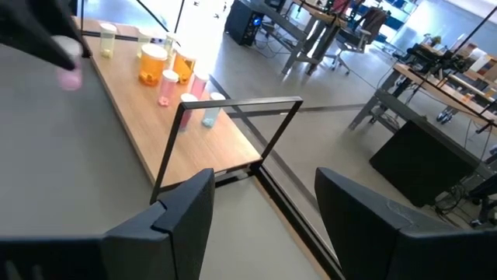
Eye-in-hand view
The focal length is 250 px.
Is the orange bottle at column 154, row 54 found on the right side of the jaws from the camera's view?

no

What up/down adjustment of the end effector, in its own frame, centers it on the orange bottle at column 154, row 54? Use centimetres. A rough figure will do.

up: 4 centimetres

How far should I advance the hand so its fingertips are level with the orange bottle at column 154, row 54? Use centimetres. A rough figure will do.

approximately 37 centimetres

